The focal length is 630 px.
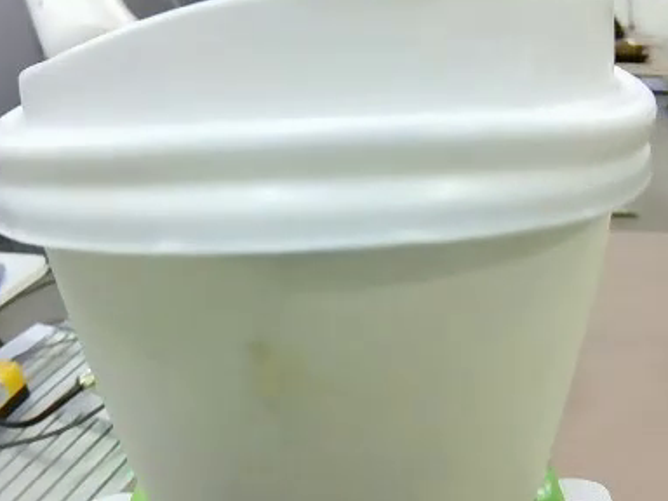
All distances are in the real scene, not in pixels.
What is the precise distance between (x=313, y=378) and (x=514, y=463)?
34mm

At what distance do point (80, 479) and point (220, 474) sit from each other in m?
0.671

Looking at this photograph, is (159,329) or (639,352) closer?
(159,329)

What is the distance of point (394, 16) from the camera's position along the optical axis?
0.054 metres

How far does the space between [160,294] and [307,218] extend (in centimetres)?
1.8

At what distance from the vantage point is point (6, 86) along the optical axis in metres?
3.279

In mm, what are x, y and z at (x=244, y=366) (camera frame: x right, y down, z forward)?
(-9, 12, 62)

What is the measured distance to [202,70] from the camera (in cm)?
5.5

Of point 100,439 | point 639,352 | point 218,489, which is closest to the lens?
point 218,489

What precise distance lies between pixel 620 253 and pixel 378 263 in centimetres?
69.5

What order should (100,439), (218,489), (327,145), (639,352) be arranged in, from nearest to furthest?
1. (327,145)
2. (218,489)
3. (639,352)
4. (100,439)

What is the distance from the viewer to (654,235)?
698 mm

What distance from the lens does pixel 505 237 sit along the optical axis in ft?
0.192

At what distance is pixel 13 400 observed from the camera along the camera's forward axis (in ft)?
2.497

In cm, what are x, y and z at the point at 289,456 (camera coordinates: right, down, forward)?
(-0.5, 2.3, 6.8)

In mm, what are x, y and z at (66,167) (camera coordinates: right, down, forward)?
(-26, -8, 58)

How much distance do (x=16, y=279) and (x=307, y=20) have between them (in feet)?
3.209

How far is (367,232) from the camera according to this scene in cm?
5.3

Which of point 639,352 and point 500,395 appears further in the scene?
point 639,352

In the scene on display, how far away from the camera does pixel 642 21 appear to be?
504.5cm

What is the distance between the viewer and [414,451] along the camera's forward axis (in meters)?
0.069

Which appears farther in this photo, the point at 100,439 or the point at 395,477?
the point at 100,439
